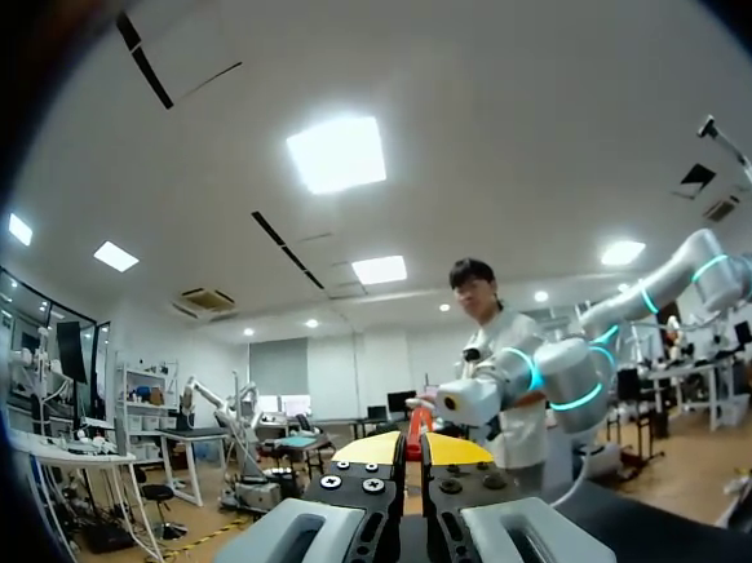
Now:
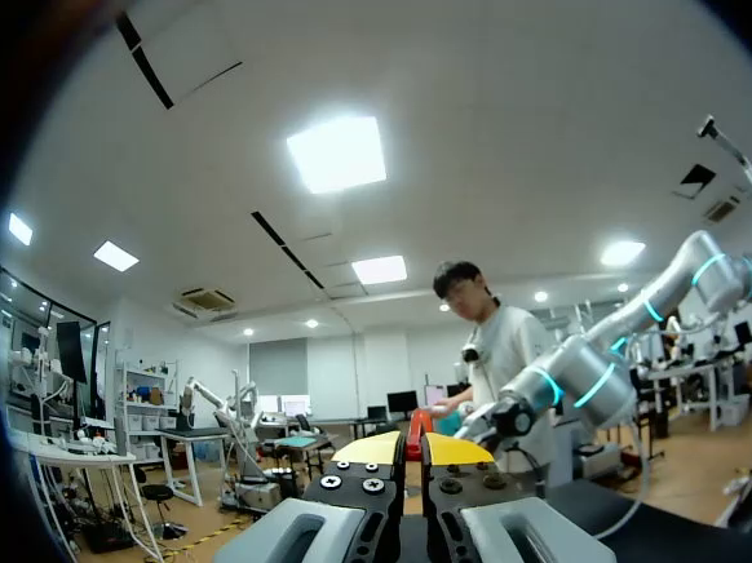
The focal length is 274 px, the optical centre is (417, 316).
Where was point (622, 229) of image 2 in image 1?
[622, 229]
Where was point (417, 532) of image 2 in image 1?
[417, 532]
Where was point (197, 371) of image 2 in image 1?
[197, 371]
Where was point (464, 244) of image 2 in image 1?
[464, 243]
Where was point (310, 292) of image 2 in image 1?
[310, 292]
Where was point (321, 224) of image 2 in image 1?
[321, 224]
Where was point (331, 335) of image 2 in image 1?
[331, 335]
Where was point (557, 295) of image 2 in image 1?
[557, 295]
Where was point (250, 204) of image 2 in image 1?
[250, 205]
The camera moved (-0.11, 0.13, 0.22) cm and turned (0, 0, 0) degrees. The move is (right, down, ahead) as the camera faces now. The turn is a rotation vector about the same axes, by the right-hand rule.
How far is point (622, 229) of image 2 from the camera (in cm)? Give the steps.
In image 1: (622, 229)
Lens distortion: too large to triangulate
Depth by eye ~ 263.4 cm
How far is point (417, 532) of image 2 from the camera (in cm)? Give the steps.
In image 1: (417, 532)
Lens distortion: too large to triangulate
Depth by eye ~ 48.8 cm
